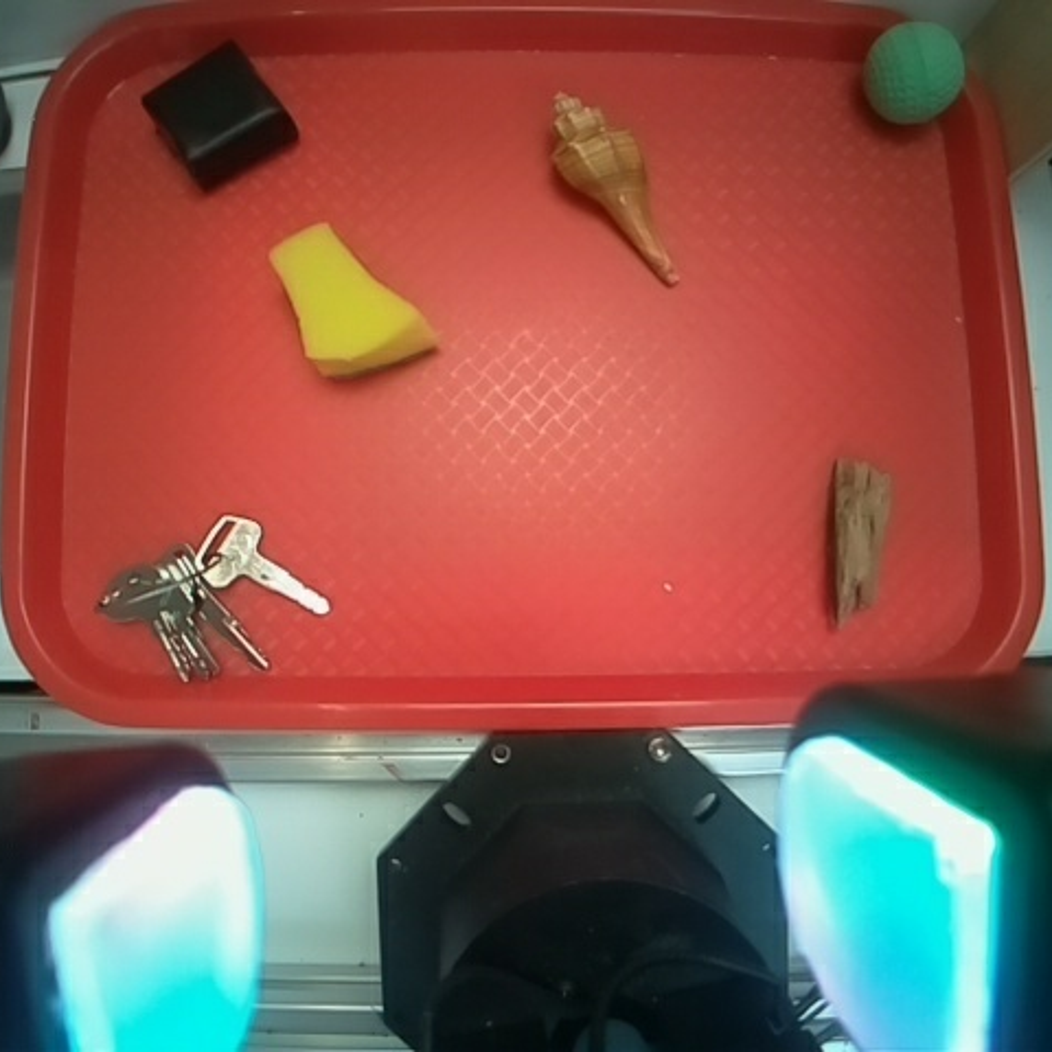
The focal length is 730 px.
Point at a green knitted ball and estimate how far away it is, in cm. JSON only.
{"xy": [912, 73], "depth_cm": 28.7}
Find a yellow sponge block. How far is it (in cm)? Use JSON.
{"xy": [349, 307], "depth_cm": 28.5}
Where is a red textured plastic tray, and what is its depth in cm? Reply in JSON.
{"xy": [518, 439], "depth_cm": 30.2}
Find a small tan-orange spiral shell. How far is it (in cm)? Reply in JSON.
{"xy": [612, 180], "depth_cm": 29.8}
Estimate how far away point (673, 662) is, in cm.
29.6
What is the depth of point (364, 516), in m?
0.298
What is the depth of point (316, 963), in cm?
29.4
